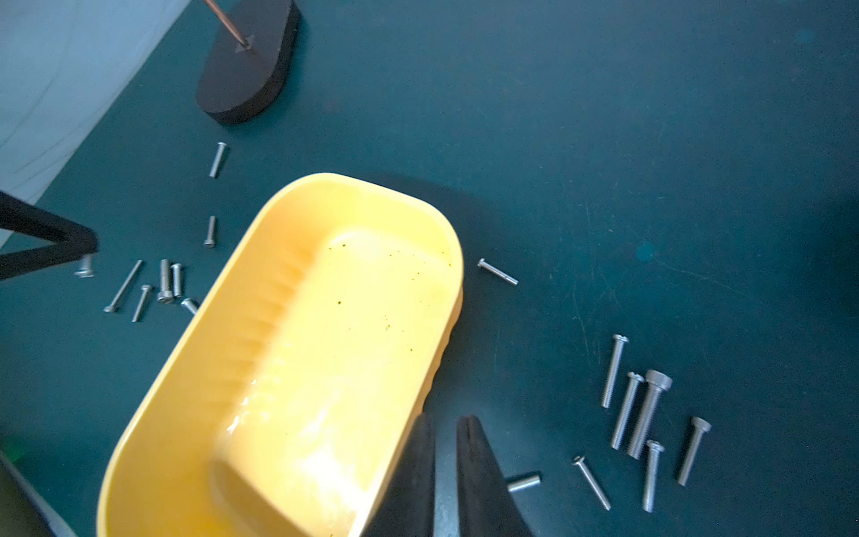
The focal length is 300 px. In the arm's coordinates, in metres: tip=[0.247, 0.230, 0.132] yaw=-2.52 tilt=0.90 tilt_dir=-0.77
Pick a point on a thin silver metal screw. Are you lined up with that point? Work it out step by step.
Thin silver metal screw: pixel (580, 459)
Where the gripper would land if lowered vertically: (473, 423)
Gap right in the image ≈ 0.063 m
Gap up in the image ≈ -0.018 m
Image right, in the arm's axes = (cos(yaw), sin(yaw)) = (cos(-2.52), sin(-2.52)) = (-0.813, -0.582)
Image up, in the arm's axes = (-sin(yaw), cos(yaw)) = (0.582, -0.813)
Move = gap right * image right + gap up * image up = 0.063 * (-0.813, -0.582) + (-0.018) * (0.582, -0.813) = (-0.062, -0.022) m
Target = tip + move = (0.247, 0.230) + (-0.062, -0.022) = (0.185, 0.208) m
Length of the move = sqrt((-0.062)^2 + (-0.022)^2) = 0.066 m
Lined up (within 0.02 m)? 0.066 >= 0.02, so no
